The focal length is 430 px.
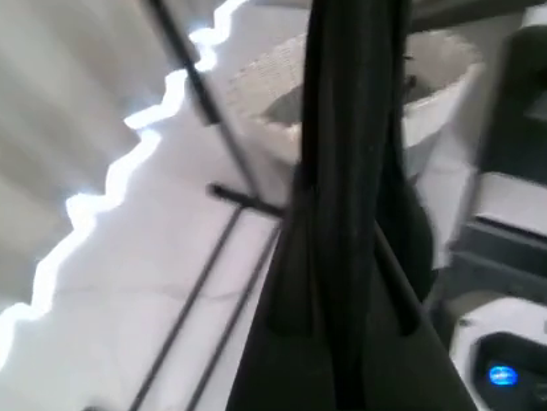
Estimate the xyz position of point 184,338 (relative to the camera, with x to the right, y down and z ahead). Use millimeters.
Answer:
(-246, 370, 1193)

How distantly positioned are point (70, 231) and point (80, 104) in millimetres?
392

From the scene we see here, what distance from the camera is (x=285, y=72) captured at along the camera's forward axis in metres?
1.11

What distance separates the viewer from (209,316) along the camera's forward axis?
121.3cm

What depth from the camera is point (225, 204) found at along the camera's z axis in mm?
1365

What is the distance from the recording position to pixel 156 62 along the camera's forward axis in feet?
4.66

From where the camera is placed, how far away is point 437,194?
1.26 m

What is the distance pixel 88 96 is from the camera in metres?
1.22

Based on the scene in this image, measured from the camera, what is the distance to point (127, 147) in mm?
1442

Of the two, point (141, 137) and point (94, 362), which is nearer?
point (94, 362)

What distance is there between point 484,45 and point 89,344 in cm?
159.7

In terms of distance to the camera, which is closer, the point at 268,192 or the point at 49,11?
the point at 49,11

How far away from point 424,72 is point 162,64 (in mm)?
861

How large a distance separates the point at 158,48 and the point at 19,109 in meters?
0.50

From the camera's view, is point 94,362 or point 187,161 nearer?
point 94,362

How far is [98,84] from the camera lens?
48.79 inches

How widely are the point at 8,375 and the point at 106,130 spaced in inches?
29.74

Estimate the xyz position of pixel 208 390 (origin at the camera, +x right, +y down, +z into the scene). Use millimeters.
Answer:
(-171, 486, 1125)

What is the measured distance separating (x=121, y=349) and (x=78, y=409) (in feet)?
0.59

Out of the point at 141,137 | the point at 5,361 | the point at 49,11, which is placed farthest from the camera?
the point at 141,137

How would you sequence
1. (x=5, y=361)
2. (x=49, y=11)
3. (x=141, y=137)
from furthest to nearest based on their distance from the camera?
(x=141, y=137), (x=5, y=361), (x=49, y=11)

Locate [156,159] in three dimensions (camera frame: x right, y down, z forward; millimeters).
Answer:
(-395, -153, 1475)

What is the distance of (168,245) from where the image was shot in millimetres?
1334
